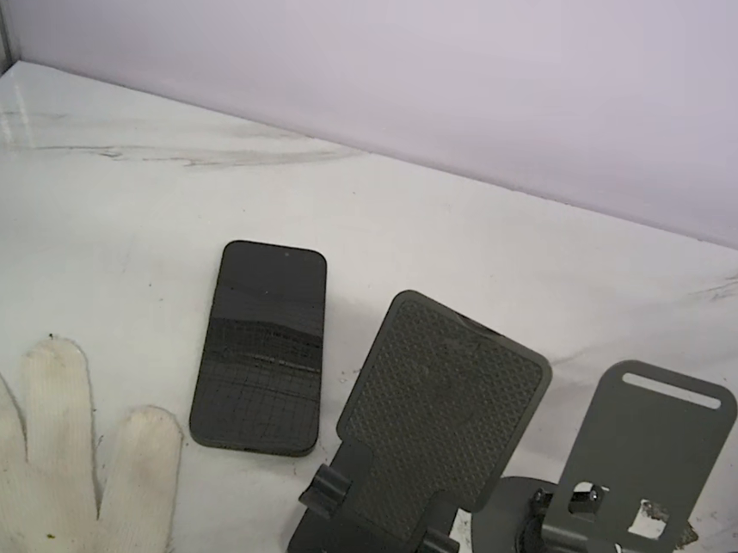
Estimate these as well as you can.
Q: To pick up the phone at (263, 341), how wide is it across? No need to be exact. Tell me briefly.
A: It measures about 7 centimetres.
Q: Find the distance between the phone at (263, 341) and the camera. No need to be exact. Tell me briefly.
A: Close to 36 centimetres.
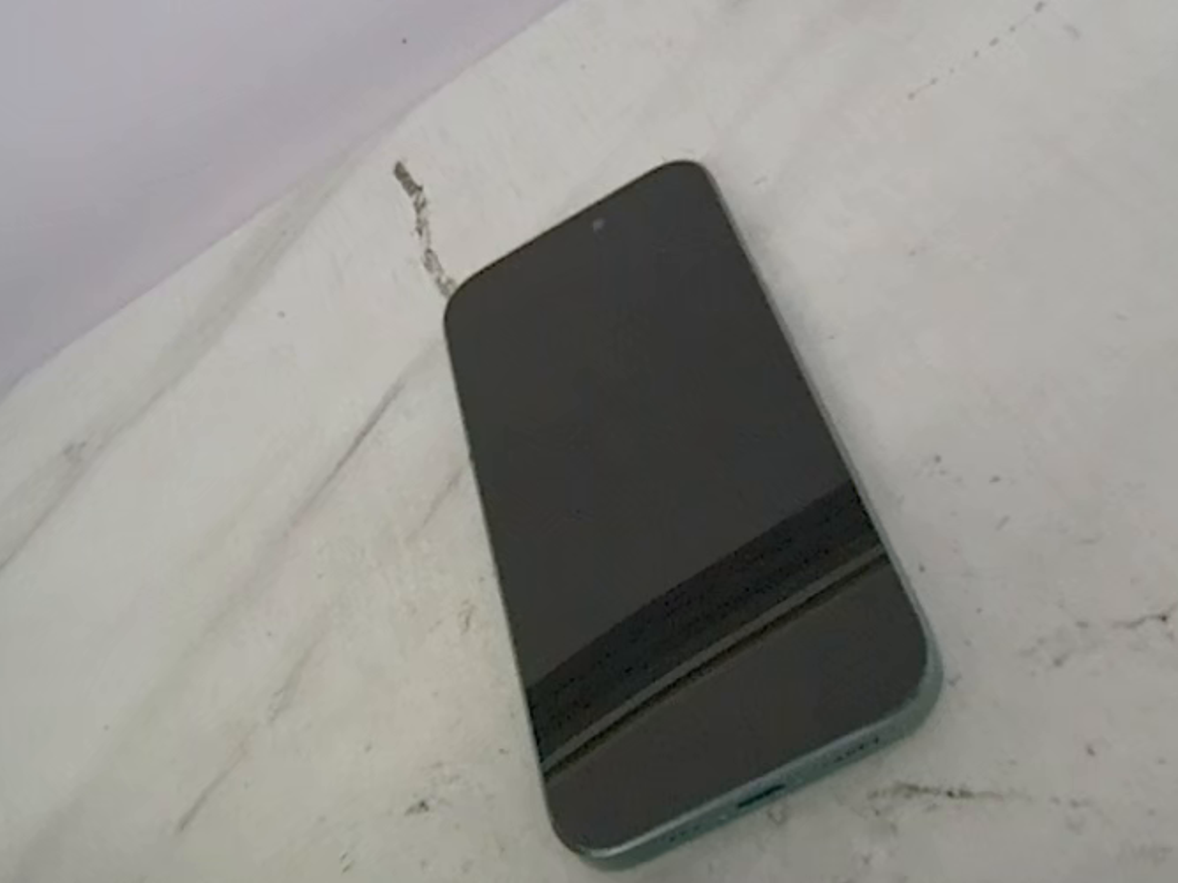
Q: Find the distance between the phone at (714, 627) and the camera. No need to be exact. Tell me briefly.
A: Close to 21 centimetres.
